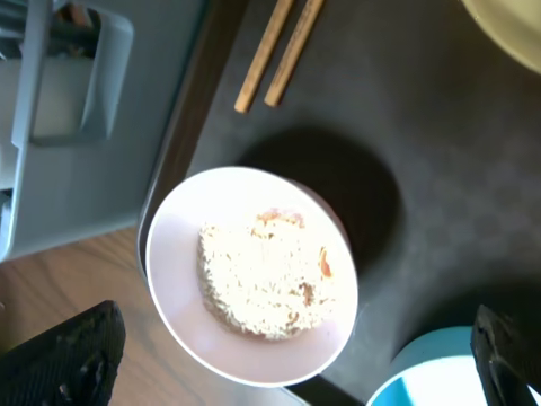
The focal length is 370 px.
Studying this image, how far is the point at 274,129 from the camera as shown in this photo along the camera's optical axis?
21.4 cm

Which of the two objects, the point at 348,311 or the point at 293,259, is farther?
the point at 293,259

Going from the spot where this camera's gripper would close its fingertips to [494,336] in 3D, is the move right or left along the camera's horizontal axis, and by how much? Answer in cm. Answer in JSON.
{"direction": "right", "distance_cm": 4.7}

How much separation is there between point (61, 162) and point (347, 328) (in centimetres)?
15.7

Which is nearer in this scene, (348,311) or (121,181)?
(348,311)

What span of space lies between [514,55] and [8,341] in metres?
0.462

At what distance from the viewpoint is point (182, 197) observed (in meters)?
0.200

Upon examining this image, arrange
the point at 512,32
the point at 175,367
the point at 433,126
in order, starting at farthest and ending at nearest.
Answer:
the point at 175,367 > the point at 433,126 > the point at 512,32

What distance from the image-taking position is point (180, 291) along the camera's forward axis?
227mm

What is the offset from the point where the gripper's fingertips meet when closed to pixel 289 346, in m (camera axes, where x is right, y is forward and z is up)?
(0.005, 0.118, -0.049)

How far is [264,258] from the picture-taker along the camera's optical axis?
0.219 m

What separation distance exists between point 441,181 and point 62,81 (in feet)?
0.621

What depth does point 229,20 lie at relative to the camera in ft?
0.686

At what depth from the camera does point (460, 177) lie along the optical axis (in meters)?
0.182

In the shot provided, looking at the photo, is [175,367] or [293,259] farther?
[175,367]

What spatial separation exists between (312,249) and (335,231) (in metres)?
0.048

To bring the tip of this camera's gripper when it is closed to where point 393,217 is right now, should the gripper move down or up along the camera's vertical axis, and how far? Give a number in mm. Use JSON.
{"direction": "up", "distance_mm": 27}

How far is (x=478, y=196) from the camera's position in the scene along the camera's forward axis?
18.1cm

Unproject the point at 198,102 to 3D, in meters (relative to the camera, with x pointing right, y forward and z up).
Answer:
(-0.043, 0.224, 0.061)

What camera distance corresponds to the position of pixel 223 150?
0.230m

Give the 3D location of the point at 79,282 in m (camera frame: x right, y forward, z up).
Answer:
(-0.158, 0.312, -0.066)

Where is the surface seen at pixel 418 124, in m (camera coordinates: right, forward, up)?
(0.077, 0.185, 0.041)

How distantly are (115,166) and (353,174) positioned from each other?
0.435 ft

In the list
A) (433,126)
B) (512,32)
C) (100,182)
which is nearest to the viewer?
(512,32)

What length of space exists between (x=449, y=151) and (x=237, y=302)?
0.490 ft

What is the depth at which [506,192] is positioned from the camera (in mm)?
175

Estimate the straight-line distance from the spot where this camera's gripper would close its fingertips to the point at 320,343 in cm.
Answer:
11.3
